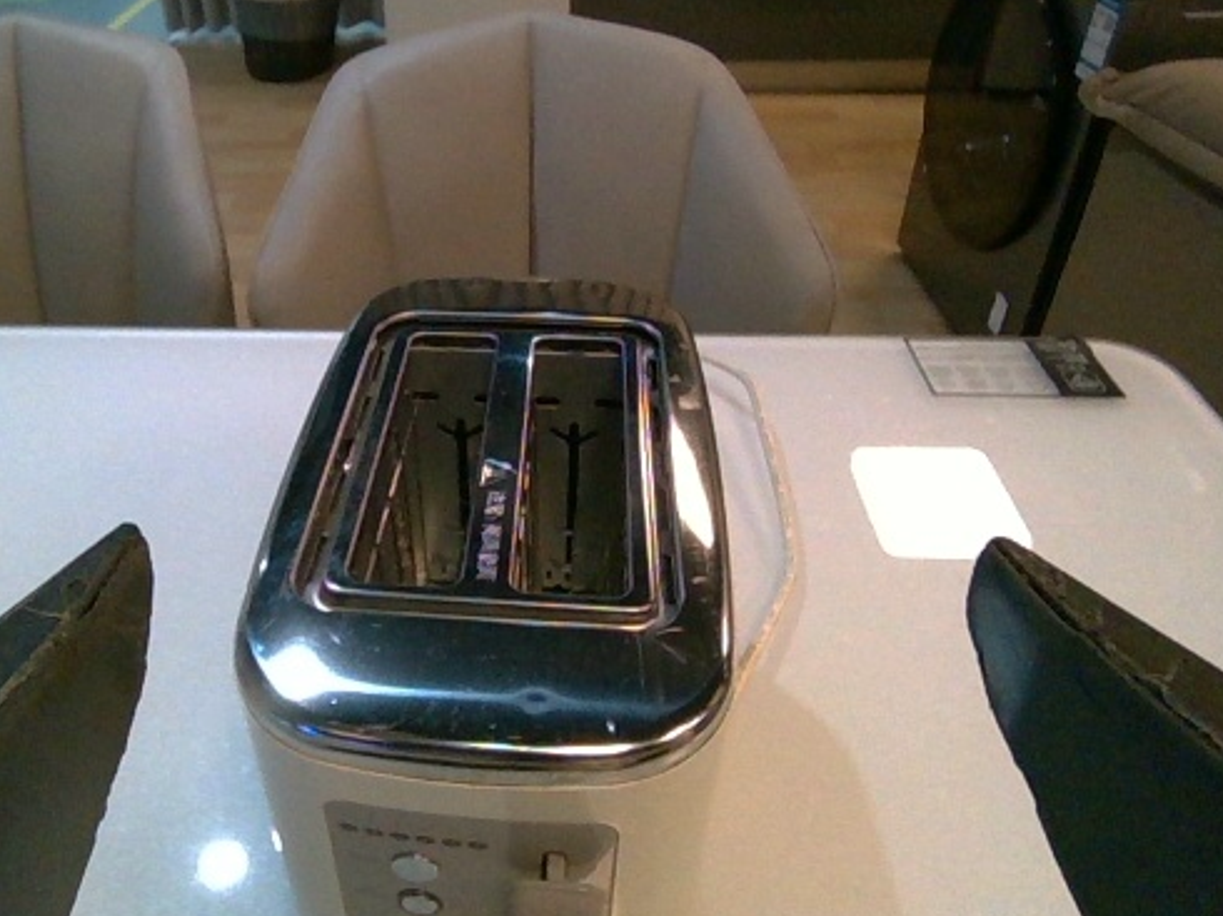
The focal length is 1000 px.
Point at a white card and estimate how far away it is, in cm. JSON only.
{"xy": [939, 495], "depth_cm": 61.4}
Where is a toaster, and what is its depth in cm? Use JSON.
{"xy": [490, 585], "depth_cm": 30.6}
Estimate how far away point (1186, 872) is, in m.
0.074
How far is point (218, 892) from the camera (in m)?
0.416
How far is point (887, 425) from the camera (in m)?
0.672
